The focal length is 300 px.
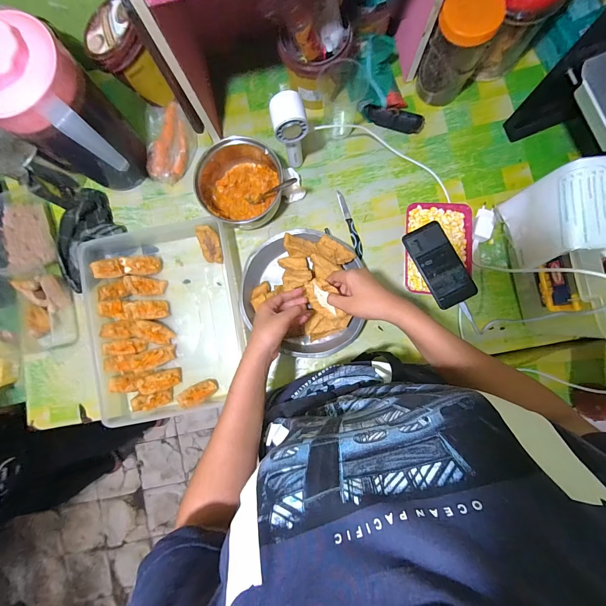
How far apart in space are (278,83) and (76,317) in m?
0.678

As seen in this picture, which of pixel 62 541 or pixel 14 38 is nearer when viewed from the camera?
pixel 14 38

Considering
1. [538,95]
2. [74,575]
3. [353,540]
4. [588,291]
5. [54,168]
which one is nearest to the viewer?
[353,540]

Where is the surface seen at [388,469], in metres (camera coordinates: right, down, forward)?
(0.058, 0.113, 0.202)

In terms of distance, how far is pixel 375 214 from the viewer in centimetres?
62.1

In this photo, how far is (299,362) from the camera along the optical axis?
0.606 meters

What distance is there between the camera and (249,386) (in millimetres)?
398

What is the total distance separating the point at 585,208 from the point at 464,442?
382 millimetres

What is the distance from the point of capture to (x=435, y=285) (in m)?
0.541

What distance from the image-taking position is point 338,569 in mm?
163

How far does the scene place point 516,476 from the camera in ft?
0.582

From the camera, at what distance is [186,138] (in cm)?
64.9

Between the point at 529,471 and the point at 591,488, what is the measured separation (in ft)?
0.098

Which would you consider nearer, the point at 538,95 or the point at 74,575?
the point at 538,95

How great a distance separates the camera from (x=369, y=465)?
208mm

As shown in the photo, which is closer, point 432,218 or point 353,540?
point 353,540

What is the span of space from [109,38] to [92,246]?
14.51 inches

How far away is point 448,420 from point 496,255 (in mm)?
499

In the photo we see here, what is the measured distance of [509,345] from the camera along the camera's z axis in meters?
0.585

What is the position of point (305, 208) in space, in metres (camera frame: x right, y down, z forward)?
(0.006, -0.201, 0.634)

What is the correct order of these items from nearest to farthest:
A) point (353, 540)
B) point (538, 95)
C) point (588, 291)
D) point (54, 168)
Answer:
point (353, 540) → point (588, 291) → point (538, 95) → point (54, 168)

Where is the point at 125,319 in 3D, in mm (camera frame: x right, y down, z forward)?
(-358, 34, 601)

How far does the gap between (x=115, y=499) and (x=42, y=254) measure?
1.270m
